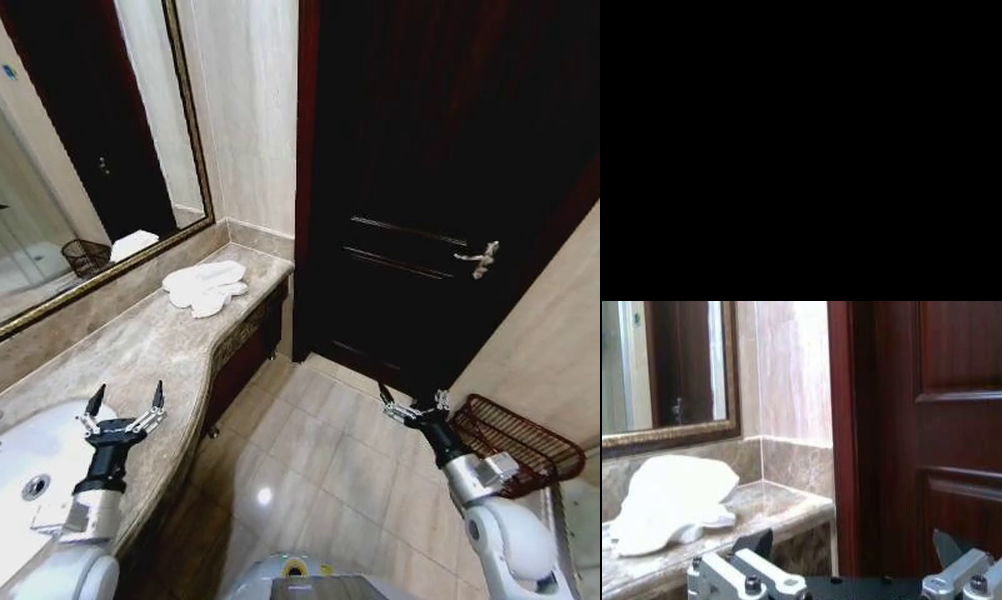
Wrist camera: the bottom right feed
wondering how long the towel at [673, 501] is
28 centimetres

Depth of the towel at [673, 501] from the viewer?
77 centimetres

